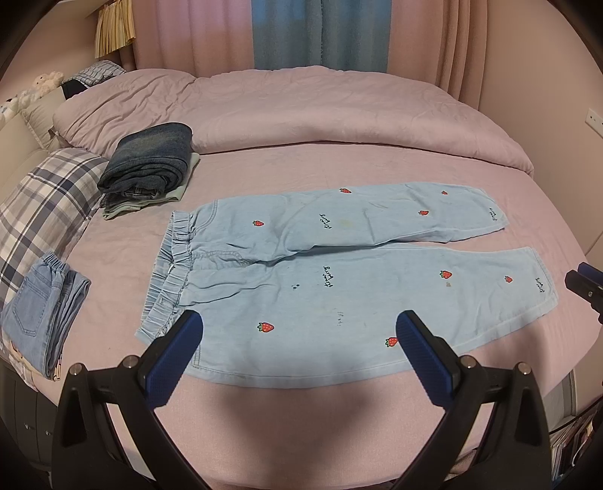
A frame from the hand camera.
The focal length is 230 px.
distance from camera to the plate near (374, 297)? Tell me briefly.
The camera can't see the plate from here.
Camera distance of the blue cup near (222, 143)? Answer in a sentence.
I can't answer that: there isn't a blue cup in the photo.
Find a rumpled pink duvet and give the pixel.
(302, 109)
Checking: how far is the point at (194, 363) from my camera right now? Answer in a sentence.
The photo places the point at (194, 363) at a depth of 0.225 metres.
